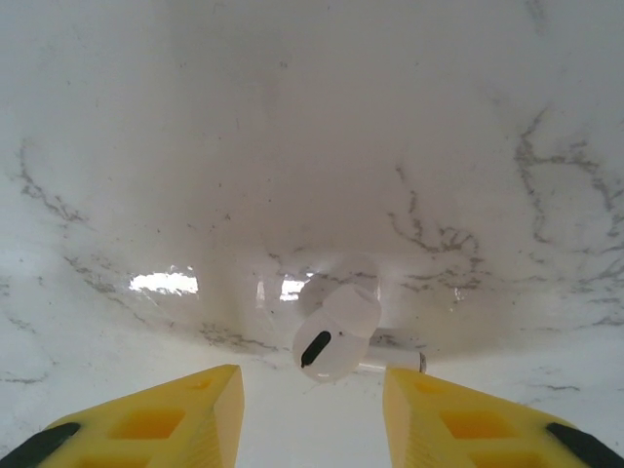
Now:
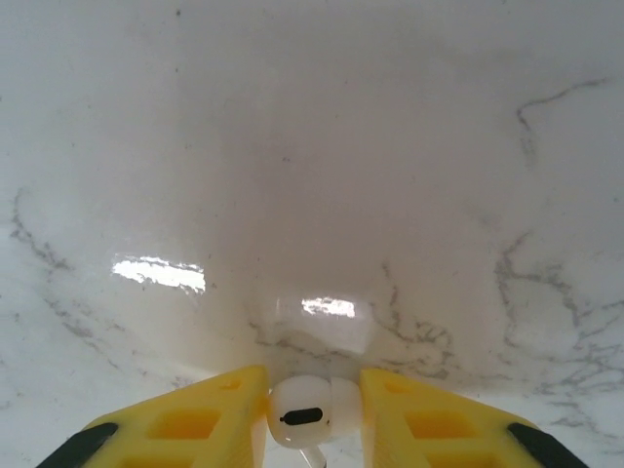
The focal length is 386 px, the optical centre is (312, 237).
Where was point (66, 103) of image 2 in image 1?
[54, 37]
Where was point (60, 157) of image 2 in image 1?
[57, 98]
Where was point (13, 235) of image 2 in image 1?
[24, 192]
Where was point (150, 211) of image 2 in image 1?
[154, 144]
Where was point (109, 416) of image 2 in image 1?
on the gripper
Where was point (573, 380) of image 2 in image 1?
[612, 272]
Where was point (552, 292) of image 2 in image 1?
[579, 173]
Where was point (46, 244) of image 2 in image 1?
[57, 197]
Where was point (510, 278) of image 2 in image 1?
[532, 163]
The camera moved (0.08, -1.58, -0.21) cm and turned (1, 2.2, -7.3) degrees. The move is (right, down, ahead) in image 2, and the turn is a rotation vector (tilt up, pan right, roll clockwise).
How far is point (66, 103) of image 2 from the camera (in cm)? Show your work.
Match in image 1: (54, 37)
Lens distortion: small
Without the rotation = (54, 37) rotated by (-1, -2.2, 7.3) degrees = (63, 8)
Disparity in y = 8 - 103 = -95 px
Pixels from centre = 8 - 237 = -229 px
Depth = (focal length * move down - pixels from centre * move ahead) / disparity = (386 * (-1.58) - (-229) * (-0.21)) / (-95) = (-609.88 - 48.09) / (-95) = -657.97 / (-95) = 6.9 cm
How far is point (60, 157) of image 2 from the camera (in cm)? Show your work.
Match in image 1: (57, 98)
Lens distortion: small
Without the rotation = (57, 98) rotated by (-1, -2.2, 7.3) degrees = (57, 69)
Disparity in y = 69 - 157 = -88 px
Pixels from centre = 69 - 237 = -168 px
Depth = (focal length * move down - pixels from centre * move ahead) / disparity = (386 * (-1.58) - (-168) * (-0.21)) / (-88) = (-609.88 - 35.28) / (-88) = -645.16 / (-88) = 7.3 cm
